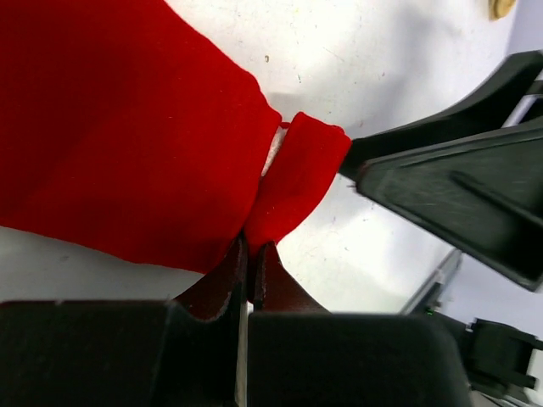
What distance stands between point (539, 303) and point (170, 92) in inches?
31.58

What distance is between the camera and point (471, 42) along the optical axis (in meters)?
0.378

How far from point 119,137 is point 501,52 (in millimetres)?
624

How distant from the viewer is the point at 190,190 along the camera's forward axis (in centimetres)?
12.0

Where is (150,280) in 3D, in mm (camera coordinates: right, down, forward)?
(-47, 29, 129)

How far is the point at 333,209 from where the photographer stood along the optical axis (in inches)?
8.97

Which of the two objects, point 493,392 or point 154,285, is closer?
point 154,285

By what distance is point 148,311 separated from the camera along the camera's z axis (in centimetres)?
3.3

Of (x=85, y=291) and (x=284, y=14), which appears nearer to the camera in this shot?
(x=85, y=291)

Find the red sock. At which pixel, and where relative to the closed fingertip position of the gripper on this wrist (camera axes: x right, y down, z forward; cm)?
(136, 128), offset (-3.5, -4.1, -4.9)

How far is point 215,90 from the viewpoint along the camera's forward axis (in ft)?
0.388

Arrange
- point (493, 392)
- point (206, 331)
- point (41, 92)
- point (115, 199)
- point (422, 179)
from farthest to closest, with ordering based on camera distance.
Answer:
1. point (493, 392)
2. point (422, 179)
3. point (115, 199)
4. point (41, 92)
5. point (206, 331)

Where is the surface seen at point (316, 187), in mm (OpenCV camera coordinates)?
(20, -8, 143)

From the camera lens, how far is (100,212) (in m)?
0.100

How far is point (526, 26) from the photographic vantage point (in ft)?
1.819

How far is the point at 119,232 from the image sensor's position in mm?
108

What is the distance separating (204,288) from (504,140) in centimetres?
11.6

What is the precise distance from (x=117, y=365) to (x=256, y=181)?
114 mm
